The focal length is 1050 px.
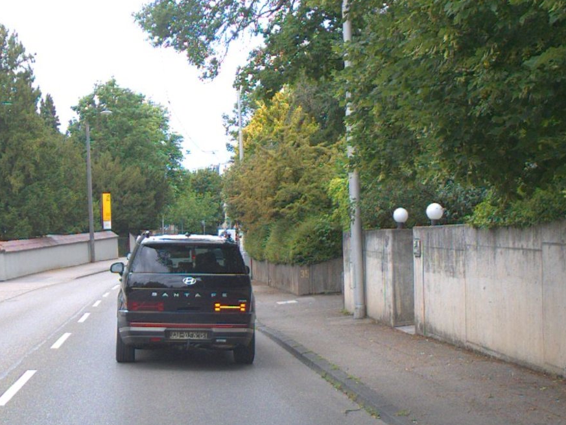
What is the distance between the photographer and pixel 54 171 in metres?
62.7

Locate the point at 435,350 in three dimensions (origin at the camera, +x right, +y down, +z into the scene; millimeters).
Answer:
(2113, 1836, 14783)

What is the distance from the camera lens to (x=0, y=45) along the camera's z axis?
196 ft

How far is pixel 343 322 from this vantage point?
21.1 meters

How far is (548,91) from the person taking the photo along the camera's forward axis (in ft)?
22.9

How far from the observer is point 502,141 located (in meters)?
8.66

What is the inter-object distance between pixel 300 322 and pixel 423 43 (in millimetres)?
14977

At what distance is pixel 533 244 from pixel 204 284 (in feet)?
13.2

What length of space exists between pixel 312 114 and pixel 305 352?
60307 mm

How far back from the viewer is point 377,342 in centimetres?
1652

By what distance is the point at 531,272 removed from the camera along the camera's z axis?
11717mm

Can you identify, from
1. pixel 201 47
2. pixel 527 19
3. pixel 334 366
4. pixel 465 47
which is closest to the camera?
pixel 527 19

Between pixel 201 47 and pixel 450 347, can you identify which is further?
pixel 201 47

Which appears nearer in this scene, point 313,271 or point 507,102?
point 507,102

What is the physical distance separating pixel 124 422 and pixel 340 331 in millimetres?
9691

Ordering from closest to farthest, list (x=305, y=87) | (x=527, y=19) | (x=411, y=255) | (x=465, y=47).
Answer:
(x=527, y=19) < (x=465, y=47) < (x=411, y=255) < (x=305, y=87)

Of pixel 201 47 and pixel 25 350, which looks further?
pixel 201 47

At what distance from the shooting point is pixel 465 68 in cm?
735

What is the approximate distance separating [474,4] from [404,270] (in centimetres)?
1146

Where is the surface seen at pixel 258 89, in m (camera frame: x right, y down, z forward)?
(-0.54, -2.53, 22.86)

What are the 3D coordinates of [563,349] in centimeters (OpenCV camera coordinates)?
(284, 133, 1094)

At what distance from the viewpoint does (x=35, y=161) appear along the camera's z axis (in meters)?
57.1

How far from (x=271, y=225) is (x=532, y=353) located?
67.7 feet
